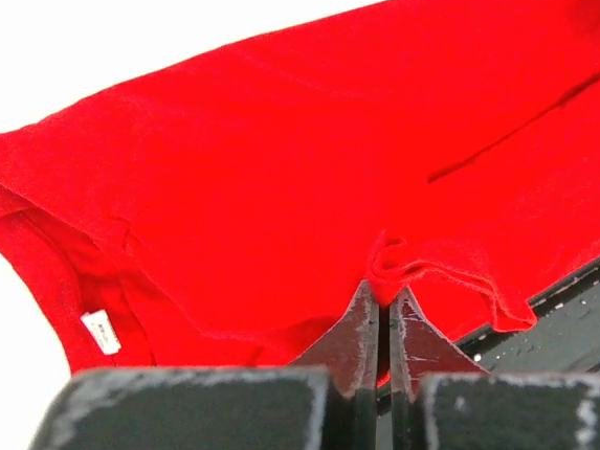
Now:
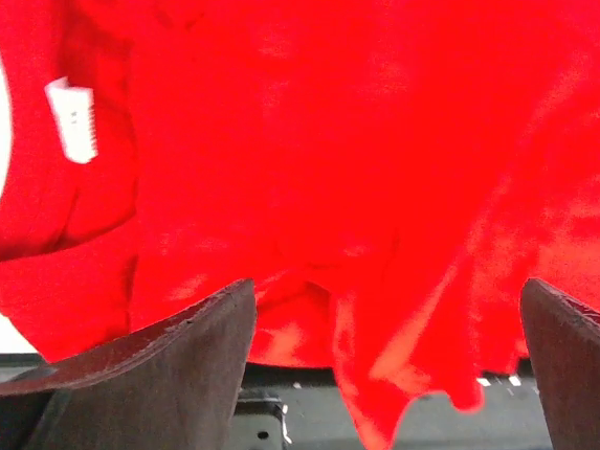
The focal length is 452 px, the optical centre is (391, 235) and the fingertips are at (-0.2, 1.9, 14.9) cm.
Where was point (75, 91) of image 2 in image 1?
[96, 313]
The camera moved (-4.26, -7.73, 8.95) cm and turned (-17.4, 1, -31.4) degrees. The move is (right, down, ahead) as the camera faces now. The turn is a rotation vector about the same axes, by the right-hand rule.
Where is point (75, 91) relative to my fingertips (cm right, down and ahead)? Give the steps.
Same point in image 1: (96, 313)
Lens distortion: small
With the camera's turn undone = (96, 313) rotated by (17.4, -1, 31.4) degrees = (111, 3)
Shift in y = 3 − 91 = -88 px
Pixels from centre = 3 − 235 = -232 px
Depth = (focal length × move down − pixels from centre × move ahead) ÷ shift = (452 × (-7.73) − (-232) × 8.95) ÷ (-88) = (-3493.96 − (-2076.4)) ÷ (-88) = -1417.56 ÷ (-88) = 16.1 cm
Right of the camera ≈ -11.4 cm
Down from the camera ≈ -5.2 cm
From the fingertips = (right, down, depth) − fingertips = (-11.4, -5.2, 16.1) − (-0.2, 1.9, 14.9) = (-11.2, -7.1, 1.2) cm
Between the fingers? no
